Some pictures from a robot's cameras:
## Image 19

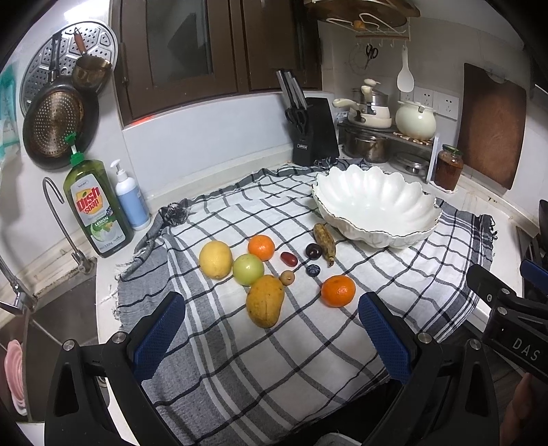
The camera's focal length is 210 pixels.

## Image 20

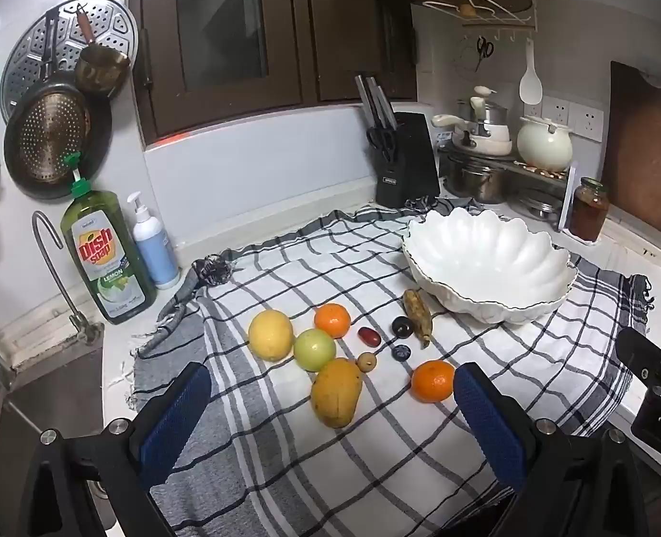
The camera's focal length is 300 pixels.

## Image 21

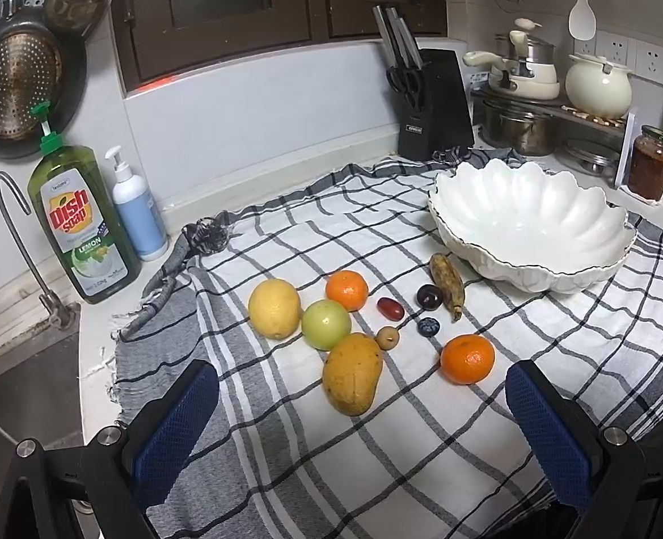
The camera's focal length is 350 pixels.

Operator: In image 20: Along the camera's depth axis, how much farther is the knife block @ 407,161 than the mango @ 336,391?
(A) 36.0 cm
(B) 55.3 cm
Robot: A
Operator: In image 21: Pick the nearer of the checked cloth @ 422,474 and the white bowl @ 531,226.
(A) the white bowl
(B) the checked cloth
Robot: B
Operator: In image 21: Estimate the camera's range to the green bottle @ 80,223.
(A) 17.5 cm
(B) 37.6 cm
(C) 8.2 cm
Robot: B
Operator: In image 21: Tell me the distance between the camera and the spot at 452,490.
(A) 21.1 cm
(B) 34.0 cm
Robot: A
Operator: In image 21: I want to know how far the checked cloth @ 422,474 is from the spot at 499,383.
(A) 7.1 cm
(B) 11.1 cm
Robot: B
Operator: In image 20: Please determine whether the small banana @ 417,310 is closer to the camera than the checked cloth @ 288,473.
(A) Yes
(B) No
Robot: B
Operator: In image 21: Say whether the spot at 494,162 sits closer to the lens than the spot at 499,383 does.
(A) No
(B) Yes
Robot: A
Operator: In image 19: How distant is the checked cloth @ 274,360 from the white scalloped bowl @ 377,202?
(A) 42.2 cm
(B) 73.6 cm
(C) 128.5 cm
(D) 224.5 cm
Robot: A
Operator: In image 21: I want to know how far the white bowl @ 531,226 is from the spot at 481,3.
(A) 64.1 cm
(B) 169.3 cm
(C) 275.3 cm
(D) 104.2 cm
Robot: A
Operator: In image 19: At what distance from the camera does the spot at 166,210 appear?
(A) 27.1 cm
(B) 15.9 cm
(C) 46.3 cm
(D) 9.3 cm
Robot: C
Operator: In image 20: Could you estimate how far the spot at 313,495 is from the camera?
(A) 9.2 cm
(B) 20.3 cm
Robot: B
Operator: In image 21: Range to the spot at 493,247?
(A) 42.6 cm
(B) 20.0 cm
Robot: A
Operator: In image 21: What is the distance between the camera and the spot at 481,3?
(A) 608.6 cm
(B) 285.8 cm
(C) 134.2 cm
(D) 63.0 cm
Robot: D
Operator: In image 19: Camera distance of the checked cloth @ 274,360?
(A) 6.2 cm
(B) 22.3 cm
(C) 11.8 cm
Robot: B
